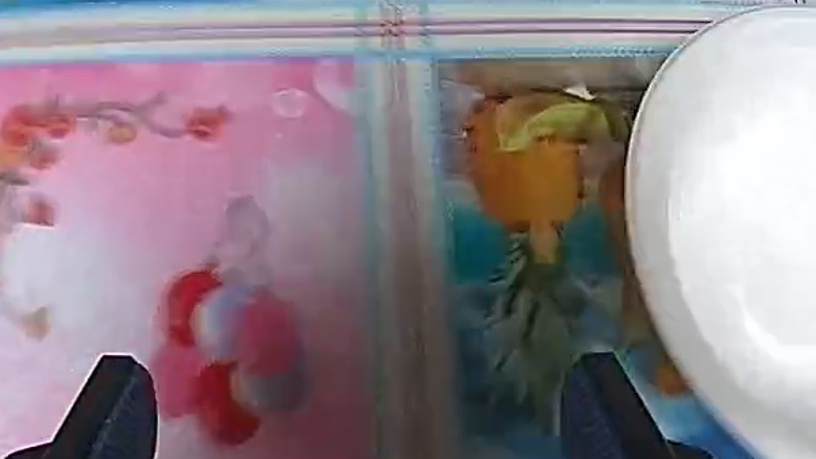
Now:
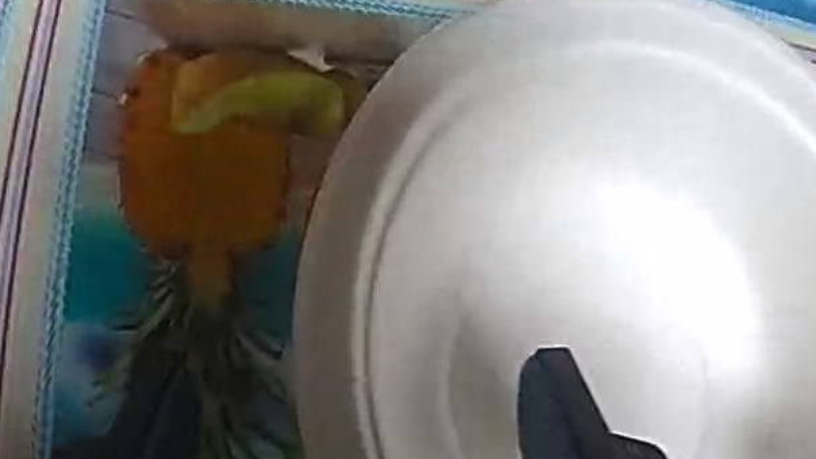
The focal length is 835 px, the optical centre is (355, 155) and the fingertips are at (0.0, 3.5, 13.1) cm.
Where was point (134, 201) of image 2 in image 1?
[486, 199]
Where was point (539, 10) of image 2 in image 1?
[728, 40]
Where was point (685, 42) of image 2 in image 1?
out of view
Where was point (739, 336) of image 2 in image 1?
out of view
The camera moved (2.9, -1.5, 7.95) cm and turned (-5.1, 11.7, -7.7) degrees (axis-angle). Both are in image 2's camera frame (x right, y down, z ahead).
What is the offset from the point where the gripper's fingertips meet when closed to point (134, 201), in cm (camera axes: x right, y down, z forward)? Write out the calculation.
In image 1: (486, 199)
Lens distortion: small
With the camera's turn undone = (486, 199) rotated by (5.1, -11.7, 7.7) degrees = (313, 130)
Shift in x = 313 - 134 = 179 px
Pixels from centre = 313 - 355 = -42 px
Depth = (focal length * move right - pixels from centre * move ahead) / shift = (835 * 2.9 - (-42) * 7.95) / 179 = (2421.5 - (-333.9)) / 179 = 2755.4 / 179 = 15.4 cm
Right of the camera = (x - centre x) * depth / focal length = (134 - 355) * 15.4 / 835 = -4.1 cm
Down from the camera = (y - centre y) * depth / focal length = (201 - 155) * 15.4 / 835 = 0.8 cm
Offset = (right, down, depth) - fingertips = (-4.1, 0.8, 15.4) - (0.0, 3.5, 13.1) = (-4.1, -2.7, 2.3) cm
Between the fingers? no
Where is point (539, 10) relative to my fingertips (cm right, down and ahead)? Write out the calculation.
In image 1: (728, 40)
Lens distortion: too large to triangulate
Depth ≈ 13.3 cm
Right of the camera = (x - centre x) * depth / focal length = (539 - 355) * 13.3 / 835 = 2.9 cm
Down from the camera = (y - centre y) * depth / focal length = (10 - 155) * 13.3 / 835 = -2.3 cm
Offset = (right, down, depth) - fingertips = (2.9, -2.3, 13.3) - (0.0, 3.5, 13.1) = (2.9, -5.8, 0.2) cm
Between the fingers? no
